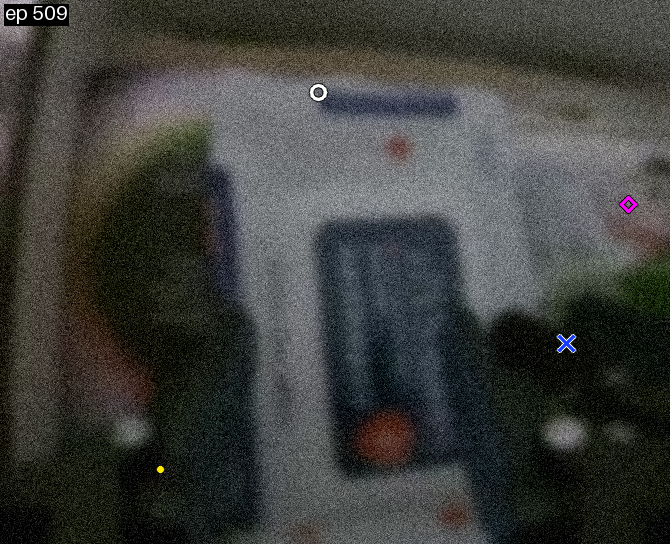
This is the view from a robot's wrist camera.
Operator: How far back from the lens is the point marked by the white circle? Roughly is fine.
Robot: 175 mm
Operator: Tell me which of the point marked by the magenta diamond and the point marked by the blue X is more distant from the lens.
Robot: the point marked by the magenta diamond
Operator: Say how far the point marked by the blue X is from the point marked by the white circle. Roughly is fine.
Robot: 106 mm
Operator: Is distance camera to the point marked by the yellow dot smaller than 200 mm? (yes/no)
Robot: yes
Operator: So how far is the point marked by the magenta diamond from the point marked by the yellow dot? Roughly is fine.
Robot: 208 mm
